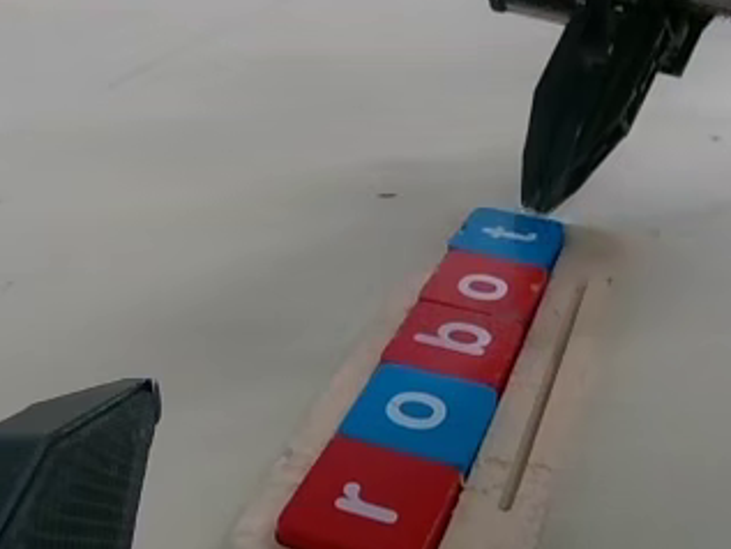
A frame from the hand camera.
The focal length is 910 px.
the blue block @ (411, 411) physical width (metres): 0.032
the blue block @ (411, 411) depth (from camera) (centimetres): 22.3
